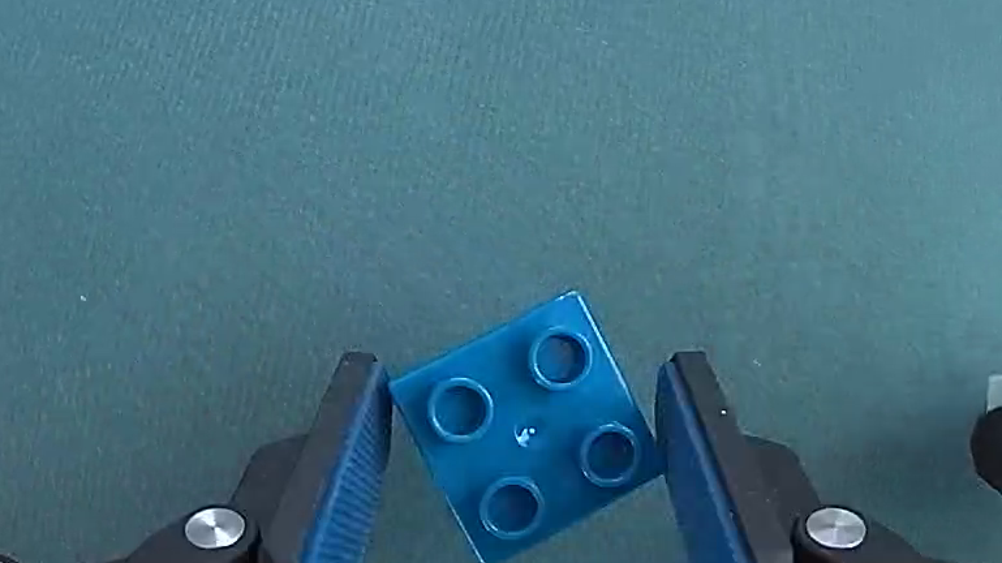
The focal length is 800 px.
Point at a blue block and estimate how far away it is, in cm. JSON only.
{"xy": [525, 426], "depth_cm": 11.1}
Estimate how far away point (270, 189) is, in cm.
17.3
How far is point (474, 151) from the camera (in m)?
0.184
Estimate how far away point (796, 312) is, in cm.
18.6
